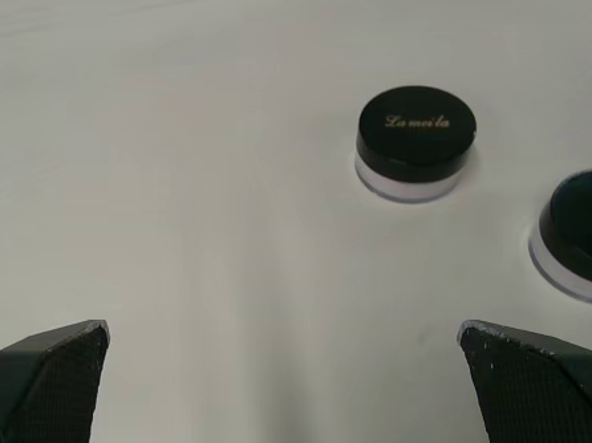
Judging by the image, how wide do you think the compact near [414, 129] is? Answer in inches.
1.9in
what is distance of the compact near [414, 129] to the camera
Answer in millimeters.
231mm
